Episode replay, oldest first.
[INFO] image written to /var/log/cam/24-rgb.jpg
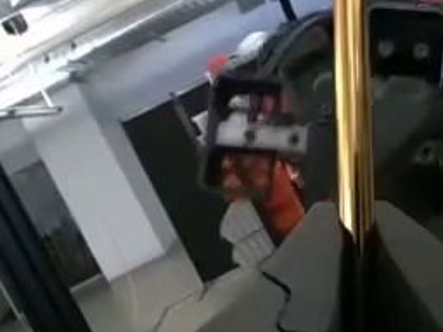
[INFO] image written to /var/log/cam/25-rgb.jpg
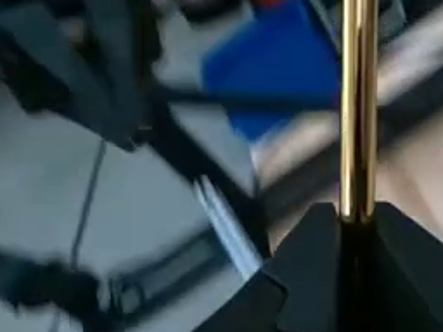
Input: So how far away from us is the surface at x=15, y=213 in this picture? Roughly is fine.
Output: 416 centimeters.
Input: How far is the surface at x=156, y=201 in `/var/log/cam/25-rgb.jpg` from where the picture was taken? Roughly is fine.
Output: 296 centimeters.
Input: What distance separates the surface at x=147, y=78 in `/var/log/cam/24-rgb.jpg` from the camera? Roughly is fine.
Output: 496 centimeters.
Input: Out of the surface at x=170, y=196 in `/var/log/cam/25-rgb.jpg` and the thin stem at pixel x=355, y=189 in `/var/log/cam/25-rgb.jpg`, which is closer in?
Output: The thin stem at pixel x=355, y=189 in `/var/log/cam/25-rgb.jpg`.
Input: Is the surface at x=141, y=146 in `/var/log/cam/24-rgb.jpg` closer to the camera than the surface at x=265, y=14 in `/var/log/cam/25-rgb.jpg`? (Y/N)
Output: N.
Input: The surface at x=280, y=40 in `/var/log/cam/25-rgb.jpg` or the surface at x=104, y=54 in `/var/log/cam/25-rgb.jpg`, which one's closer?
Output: The surface at x=104, y=54 in `/var/log/cam/25-rgb.jpg`.
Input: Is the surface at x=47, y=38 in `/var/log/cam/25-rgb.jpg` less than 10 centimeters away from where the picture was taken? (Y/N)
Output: N.
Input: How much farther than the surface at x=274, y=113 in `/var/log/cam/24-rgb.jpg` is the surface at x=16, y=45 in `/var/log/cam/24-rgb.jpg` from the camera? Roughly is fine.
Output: 413 centimeters.
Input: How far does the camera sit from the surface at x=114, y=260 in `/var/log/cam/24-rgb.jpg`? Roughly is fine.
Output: 504 centimeters.
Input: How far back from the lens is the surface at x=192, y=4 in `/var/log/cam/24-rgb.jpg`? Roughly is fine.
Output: 472 centimeters.
